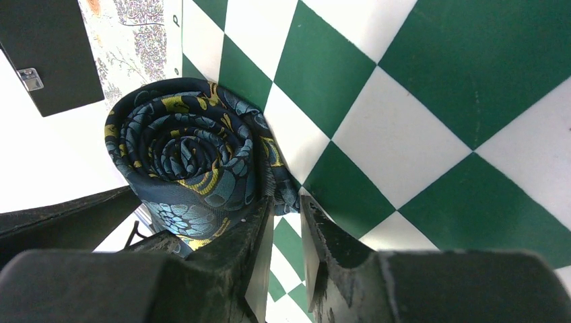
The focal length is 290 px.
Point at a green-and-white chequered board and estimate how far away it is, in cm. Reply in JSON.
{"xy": [409, 91], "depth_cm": 8.5}
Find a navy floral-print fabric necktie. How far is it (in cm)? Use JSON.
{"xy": [196, 158], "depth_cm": 14.7}
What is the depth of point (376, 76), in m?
0.091
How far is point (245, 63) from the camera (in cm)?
13.7
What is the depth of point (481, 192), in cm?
8.3
